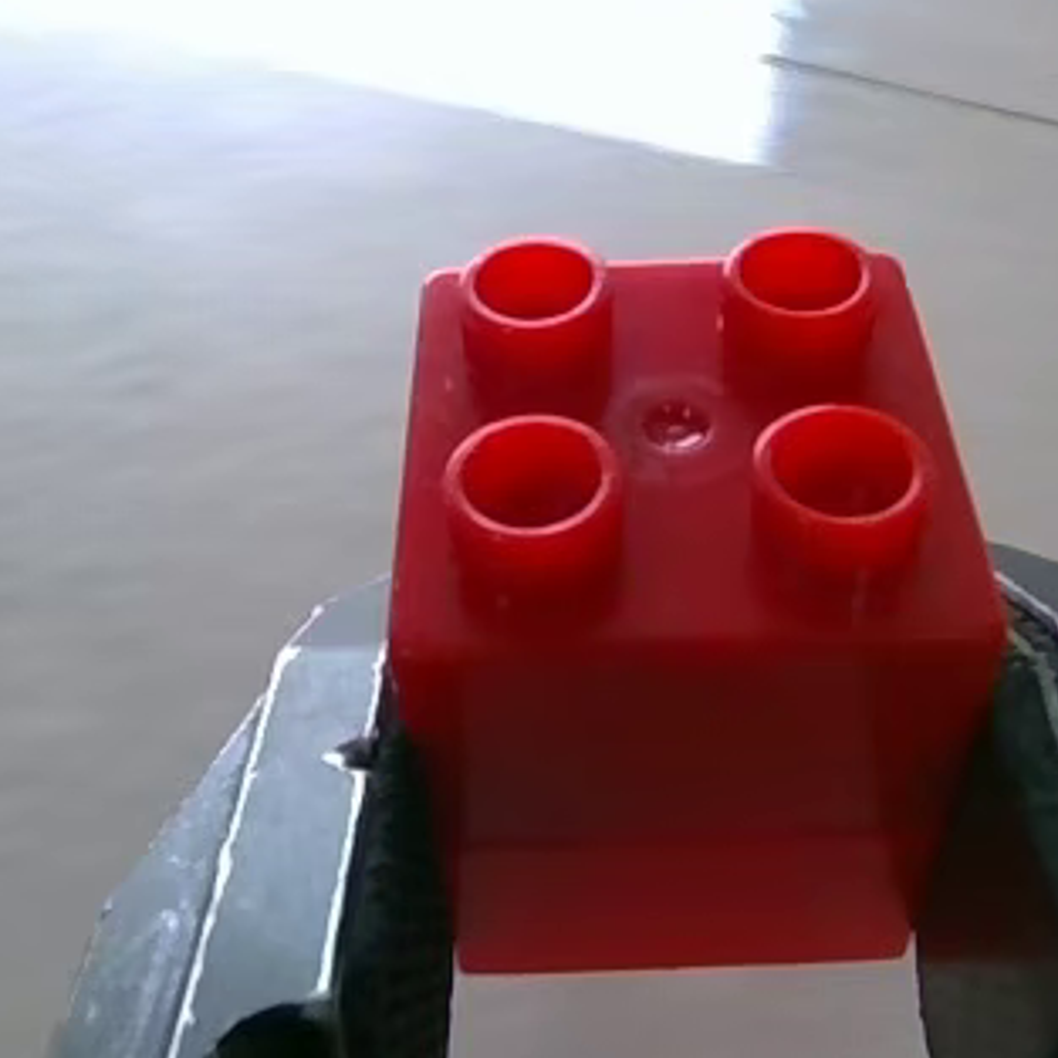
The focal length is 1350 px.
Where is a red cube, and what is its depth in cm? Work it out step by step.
Location: (681, 620)
Endpoints: (395, 613), (999, 589)
Size in the image = sqrt((999 - 395)^2 + (613 - 589)^2) = 604 px
True size ≈ 3.2 cm
Distance = focal length * true size / size in the image = 1350 * 3.2 / 604 = 7.2 cm
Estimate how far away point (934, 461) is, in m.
0.075
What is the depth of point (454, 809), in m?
0.077
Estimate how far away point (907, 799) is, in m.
0.076
